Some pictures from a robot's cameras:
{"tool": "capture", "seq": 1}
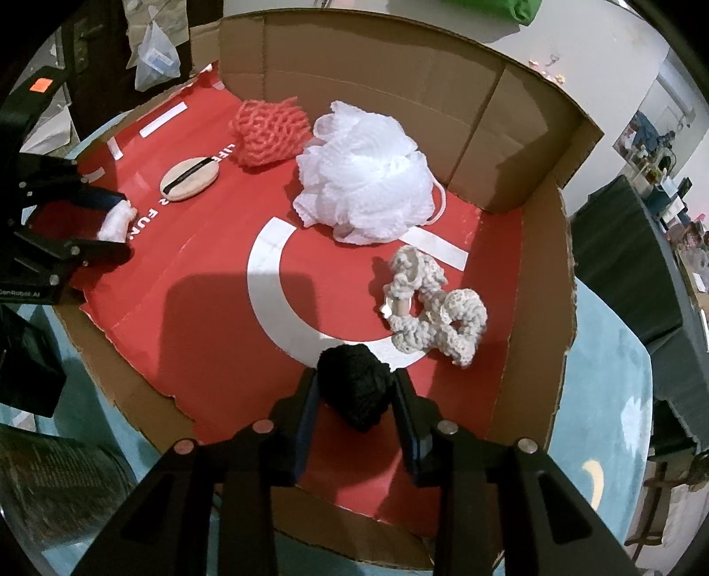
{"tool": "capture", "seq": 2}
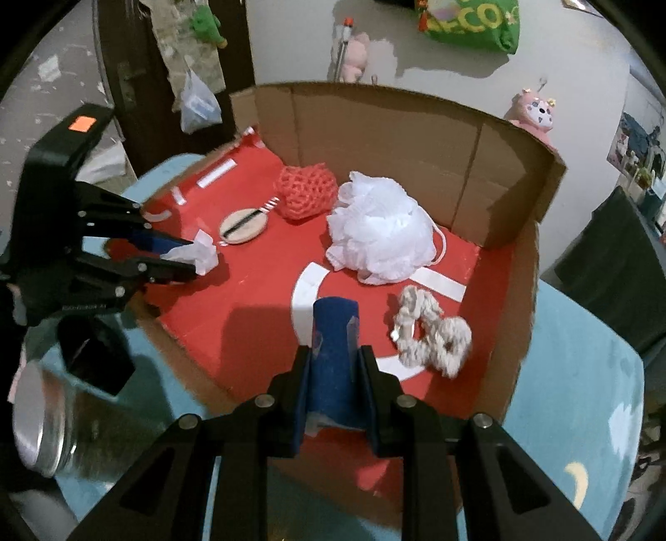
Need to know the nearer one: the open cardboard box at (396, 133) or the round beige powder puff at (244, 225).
The open cardboard box.
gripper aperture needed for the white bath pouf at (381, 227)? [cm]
8.6 cm.
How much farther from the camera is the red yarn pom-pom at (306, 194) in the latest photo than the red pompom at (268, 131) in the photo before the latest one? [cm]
7.1 cm.
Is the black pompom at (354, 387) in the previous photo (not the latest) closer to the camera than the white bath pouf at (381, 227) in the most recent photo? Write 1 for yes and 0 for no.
1
